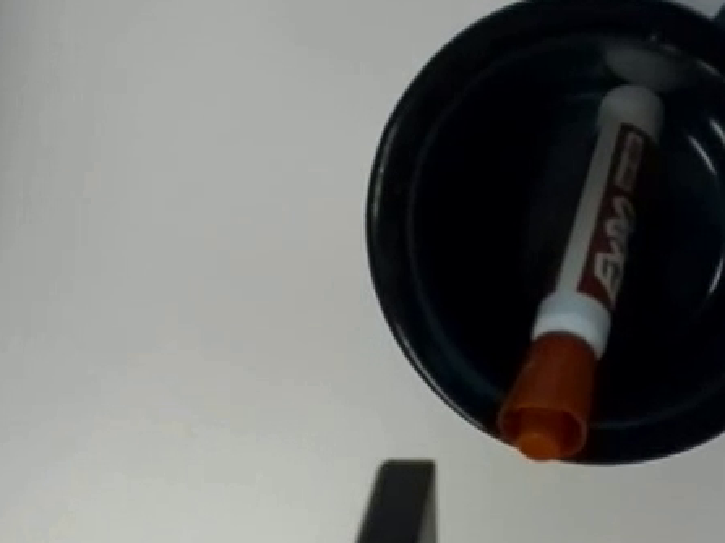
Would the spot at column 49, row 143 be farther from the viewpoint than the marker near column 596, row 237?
yes
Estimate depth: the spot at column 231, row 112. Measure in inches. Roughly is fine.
15 in
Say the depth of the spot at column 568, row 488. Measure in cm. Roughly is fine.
35 cm
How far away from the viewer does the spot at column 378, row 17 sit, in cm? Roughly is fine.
36 cm
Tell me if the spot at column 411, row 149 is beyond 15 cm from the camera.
yes
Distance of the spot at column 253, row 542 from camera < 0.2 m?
no
